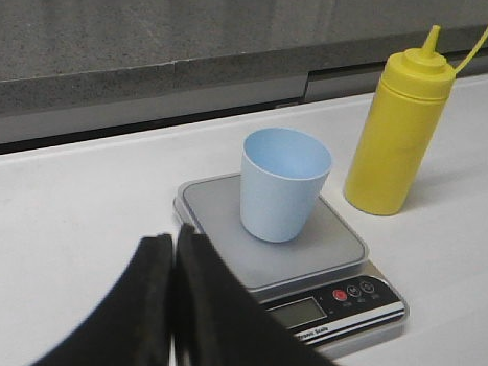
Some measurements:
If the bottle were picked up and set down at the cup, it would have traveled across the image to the left.
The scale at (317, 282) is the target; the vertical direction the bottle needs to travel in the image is down.
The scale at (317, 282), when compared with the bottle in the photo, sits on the left.
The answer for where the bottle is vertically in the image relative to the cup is up.
